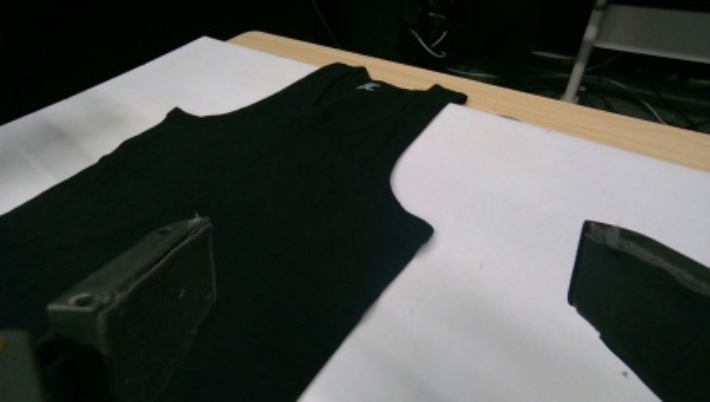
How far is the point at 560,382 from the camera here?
198 mm

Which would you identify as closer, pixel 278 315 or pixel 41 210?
pixel 278 315

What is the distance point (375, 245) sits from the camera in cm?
27.9

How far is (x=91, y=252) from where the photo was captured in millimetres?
307

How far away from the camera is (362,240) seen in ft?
0.93

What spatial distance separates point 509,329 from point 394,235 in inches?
4.04

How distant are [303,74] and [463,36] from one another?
1.37 meters

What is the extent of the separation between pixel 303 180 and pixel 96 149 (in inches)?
10.90

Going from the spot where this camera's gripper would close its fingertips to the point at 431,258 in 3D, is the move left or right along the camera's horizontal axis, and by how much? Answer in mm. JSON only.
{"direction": "right", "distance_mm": 47}

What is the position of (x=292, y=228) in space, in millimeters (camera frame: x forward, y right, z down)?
(300, -51, 23)

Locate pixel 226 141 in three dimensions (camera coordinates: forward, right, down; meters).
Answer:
(0.402, -0.141, -0.066)

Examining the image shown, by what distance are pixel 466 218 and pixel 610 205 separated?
11.1 cm

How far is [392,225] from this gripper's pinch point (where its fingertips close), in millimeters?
179

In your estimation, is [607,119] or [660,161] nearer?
[660,161]

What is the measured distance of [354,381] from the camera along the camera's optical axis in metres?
0.21

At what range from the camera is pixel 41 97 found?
65.6 centimetres

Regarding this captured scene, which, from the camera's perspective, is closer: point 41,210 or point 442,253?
point 442,253

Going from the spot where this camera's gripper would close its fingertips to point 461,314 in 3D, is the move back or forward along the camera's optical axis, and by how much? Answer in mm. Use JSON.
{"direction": "forward", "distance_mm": 121}

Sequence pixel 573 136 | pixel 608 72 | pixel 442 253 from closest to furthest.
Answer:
pixel 442 253 < pixel 573 136 < pixel 608 72

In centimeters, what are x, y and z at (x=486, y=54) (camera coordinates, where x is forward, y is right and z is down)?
(164.4, 59.7, -66.5)

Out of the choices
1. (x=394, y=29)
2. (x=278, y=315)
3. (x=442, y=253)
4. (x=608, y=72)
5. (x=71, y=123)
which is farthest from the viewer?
(x=608, y=72)

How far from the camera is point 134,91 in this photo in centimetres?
53.4

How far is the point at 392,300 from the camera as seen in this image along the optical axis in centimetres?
24.6

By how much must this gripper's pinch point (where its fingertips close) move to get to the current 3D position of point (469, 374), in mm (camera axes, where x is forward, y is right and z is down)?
(94, 57, 92)

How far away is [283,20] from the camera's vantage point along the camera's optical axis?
4.075ft

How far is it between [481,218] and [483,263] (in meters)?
0.04

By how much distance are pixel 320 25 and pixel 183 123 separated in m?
1.16
